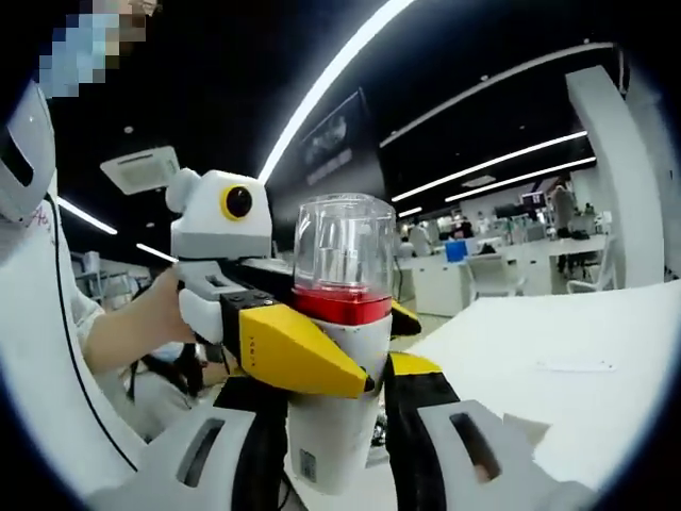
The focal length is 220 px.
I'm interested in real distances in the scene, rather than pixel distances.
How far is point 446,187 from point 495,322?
5.697 m

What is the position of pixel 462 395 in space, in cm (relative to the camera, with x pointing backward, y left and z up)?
(-40.1, -30.1, -33.1)

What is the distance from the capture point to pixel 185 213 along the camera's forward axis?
0.130m

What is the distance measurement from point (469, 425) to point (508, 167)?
21.322 ft

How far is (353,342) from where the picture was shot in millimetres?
83

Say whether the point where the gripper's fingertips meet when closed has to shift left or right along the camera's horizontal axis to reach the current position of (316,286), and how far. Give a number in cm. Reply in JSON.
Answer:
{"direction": "left", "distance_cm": 1.9}

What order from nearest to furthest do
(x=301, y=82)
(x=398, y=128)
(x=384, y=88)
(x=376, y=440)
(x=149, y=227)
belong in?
(x=376, y=440)
(x=301, y=82)
(x=384, y=88)
(x=398, y=128)
(x=149, y=227)

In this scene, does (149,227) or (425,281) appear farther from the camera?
(149,227)

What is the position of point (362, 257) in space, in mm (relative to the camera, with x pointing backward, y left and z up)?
(-88, -10, 0)

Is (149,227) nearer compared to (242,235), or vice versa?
(242,235)

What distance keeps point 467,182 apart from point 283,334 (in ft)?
21.570

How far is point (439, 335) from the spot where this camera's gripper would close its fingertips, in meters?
0.801

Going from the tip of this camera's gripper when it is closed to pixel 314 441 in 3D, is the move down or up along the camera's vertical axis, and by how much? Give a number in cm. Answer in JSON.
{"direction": "down", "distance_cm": 3.3}

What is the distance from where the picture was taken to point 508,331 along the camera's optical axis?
0.601 m

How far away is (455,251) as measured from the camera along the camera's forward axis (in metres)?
2.586

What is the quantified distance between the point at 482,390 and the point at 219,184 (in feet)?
2.045

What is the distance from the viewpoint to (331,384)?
0.063m

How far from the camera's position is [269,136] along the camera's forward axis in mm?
2397

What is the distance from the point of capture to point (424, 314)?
301.6cm

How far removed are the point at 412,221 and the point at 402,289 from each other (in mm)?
2660

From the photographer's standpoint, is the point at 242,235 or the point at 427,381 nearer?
the point at 427,381

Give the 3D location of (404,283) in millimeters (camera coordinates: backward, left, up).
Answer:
(-3913, -1232, -484)

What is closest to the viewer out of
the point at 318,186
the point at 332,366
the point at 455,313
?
the point at 332,366

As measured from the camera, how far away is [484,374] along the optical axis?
443 mm

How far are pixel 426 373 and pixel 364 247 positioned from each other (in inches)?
2.35

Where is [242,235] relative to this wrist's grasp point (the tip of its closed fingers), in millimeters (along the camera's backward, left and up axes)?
(-28, 81, 71)

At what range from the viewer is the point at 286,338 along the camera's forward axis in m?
0.069
